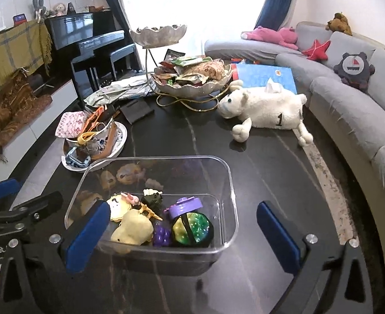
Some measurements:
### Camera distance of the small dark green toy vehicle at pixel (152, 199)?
29 centimetres

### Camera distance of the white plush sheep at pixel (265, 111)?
44 centimetres

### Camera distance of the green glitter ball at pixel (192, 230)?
22 centimetres

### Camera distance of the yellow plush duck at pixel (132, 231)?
23 centimetres

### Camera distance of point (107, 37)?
150 centimetres

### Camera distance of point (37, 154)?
103 centimetres

